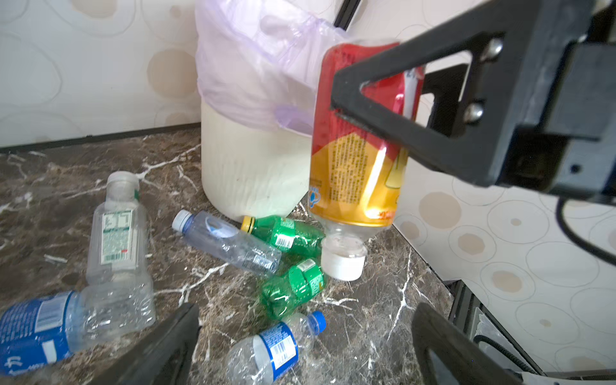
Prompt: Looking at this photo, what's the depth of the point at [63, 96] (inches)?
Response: 14.3 inches.

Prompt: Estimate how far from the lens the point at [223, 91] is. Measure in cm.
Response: 23.3 centimeters.

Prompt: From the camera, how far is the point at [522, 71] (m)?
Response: 0.069 meters.

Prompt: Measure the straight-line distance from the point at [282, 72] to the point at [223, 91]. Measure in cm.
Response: 7.1 centimeters.

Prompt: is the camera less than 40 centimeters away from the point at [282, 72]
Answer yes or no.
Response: Yes.

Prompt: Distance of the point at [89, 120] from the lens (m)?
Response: 0.410 meters.

